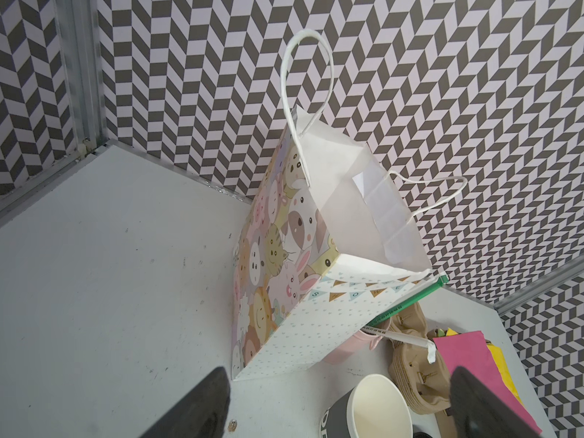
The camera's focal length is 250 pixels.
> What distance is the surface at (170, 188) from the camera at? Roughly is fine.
51 centimetres
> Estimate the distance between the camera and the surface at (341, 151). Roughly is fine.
35 centimetres
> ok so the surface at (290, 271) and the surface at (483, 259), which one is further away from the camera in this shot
the surface at (483, 259)
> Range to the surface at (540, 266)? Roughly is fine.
62 centimetres
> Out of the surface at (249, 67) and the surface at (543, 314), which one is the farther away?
the surface at (543, 314)
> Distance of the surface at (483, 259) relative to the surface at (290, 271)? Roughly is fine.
71 centimetres
